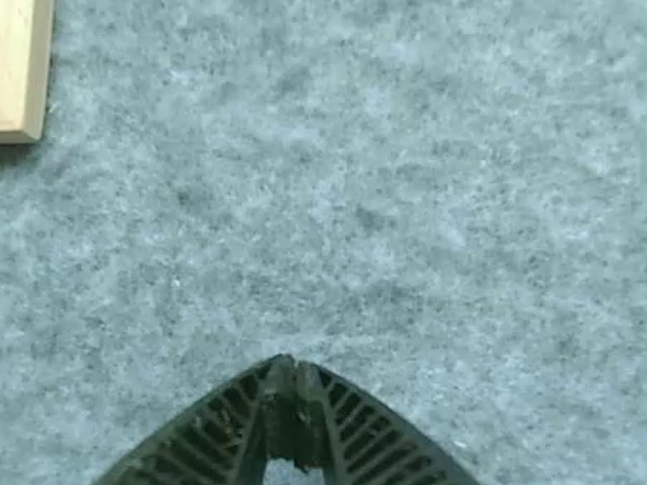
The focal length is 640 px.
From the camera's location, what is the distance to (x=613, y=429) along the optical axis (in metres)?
0.130

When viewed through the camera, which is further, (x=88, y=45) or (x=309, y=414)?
(x=88, y=45)

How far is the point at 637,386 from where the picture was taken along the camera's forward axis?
131 mm

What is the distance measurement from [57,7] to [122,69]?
2.2 centimetres

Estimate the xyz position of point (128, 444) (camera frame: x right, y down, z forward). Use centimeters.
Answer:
(-4.1, 4.2, 13.6)

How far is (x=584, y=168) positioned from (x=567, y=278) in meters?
0.024

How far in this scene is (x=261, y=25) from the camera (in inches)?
5.90

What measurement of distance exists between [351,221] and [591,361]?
5.8cm

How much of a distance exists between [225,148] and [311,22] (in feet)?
0.115

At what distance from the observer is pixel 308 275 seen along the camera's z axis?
13.9cm

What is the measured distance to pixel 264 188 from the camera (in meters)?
0.143

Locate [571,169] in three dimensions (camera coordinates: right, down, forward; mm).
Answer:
(54, -16, 139)

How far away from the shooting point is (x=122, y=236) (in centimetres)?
14.4

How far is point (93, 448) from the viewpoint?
0.136 metres

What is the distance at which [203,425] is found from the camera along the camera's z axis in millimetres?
103

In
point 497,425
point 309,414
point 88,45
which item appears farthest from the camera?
point 88,45

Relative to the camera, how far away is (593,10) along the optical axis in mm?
145

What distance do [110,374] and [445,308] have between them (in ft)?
0.239

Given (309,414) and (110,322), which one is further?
(110,322)

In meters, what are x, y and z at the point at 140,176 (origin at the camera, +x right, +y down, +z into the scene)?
(-0.041, -0.015, 0.146)

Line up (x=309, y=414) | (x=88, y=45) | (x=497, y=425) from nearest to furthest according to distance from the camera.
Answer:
(x=309, y=414)
(x=497, y=425)
(x=88, y=45)

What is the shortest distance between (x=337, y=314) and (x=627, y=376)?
0.061 m
